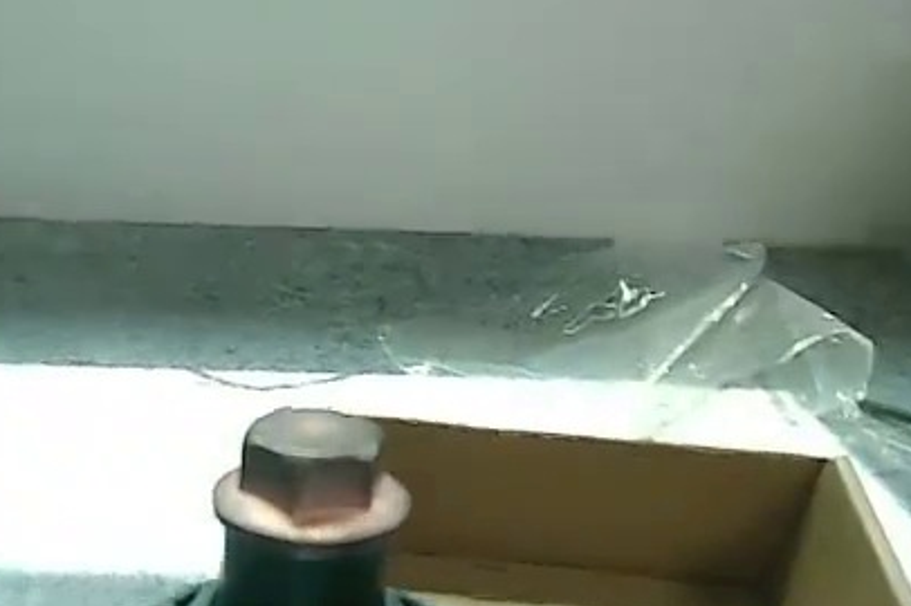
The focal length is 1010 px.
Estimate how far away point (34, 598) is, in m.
0.277
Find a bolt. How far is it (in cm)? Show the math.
Position in the image: (310, 461)
Opposite edges: (244, 461), (378, 473)
Span in the image = sqrt((378 - 244)^2 + (473 - 461)^2) = 135 px
Actual span: about 1.4 cm
Distance = focal length * actual span / span in the image = 1010 * 1.4 / 135 = 10.5 cm
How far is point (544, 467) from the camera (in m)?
0.274
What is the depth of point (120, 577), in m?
0.285
